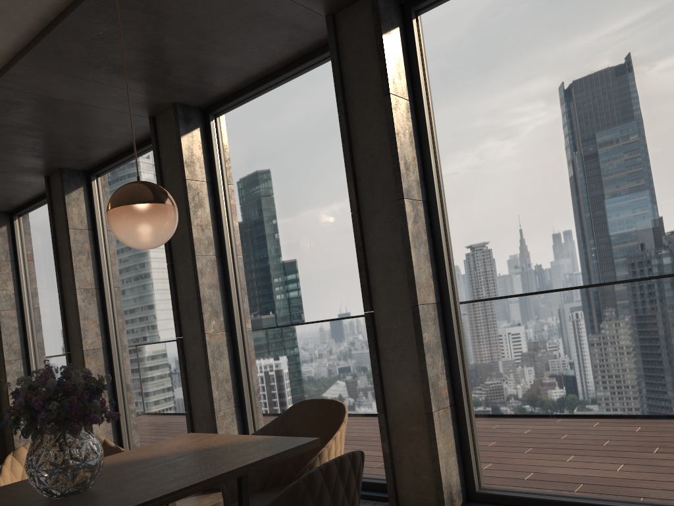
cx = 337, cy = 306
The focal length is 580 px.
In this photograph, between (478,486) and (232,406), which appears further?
(232,406)

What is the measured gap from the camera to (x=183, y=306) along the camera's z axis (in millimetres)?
4645

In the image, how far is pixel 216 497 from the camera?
4274mm

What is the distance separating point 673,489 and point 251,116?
142 inches

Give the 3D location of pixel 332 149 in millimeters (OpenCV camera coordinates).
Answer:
(-33, -1056, 3926)

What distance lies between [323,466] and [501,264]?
6.97 feet

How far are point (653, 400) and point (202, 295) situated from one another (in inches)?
122

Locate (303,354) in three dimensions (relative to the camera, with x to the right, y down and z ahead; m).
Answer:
(-0.25, 0.35, 4.22)

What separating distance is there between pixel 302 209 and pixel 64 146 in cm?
249

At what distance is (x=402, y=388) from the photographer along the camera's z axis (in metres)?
3.37

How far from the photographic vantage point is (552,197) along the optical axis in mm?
3023

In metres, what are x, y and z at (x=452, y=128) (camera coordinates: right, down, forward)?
(0.67, -1.03, 3.36)

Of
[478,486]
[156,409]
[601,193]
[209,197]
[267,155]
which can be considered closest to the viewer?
[601,193]

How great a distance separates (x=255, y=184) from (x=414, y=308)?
1.83 metres

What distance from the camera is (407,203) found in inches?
128

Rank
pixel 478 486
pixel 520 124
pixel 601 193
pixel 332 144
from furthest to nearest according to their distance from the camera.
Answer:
pixel 332 144 → pixel 478 486 → pixel 520 124 → pixel 601 193

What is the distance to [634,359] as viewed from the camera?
2.82 m

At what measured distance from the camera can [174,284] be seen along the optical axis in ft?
15.3

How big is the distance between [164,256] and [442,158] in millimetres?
2860

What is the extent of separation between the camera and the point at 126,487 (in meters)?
1.72

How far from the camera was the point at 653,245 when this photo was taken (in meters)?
2.74

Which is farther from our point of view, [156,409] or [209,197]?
[156,409]
